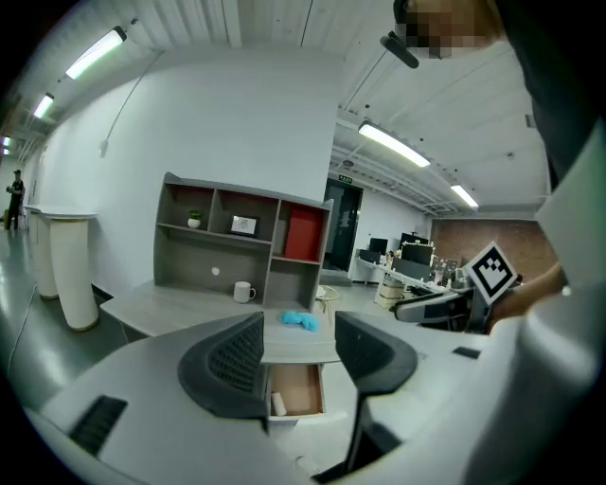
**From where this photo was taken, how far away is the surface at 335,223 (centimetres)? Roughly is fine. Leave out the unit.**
385

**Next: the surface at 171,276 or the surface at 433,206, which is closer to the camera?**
surface at 171,276

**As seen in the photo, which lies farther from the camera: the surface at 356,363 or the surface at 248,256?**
surface at 248,256

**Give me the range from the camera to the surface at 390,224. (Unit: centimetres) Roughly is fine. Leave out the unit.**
390

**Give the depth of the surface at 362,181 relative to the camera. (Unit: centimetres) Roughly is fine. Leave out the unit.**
326

